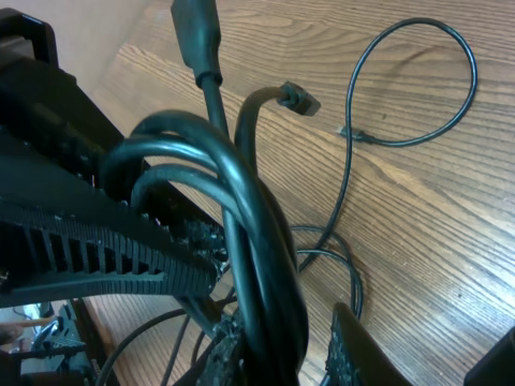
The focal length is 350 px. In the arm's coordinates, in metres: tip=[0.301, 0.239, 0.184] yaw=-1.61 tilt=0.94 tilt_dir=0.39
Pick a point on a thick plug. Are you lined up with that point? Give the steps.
Thick plug: at (204, 20)
Where the gripper would land, going straight down: (436, 331)
Error right in the picture ≈ -0.003 m
Error up in the picture ≈ 0.068 m
Picture right, in the arm's axes = (cos(yaw), sin(yaw)) = (cos(-1.61), sin(-1.61)) = (-0.039, -0.999)
Picture up, in the arm's axes = (-sin(yaw), cos(yaw)) = (0.999, -0.039)
Move = error right × picture right + error up × picture up = -0.003 × (-0.039, -0.999) + 0.068 × (0.999, -0.039) = (0.068, 0.000) m
New position = tip + move = (0.301, 0.239) + (0.068, 0.000) = (0.369, 0.239) m
Distance to move = √(0.068² + 0.000²) = 0.068 m
Lined up (within 0.02 m)? 0.068 ≥ 0.02, so no
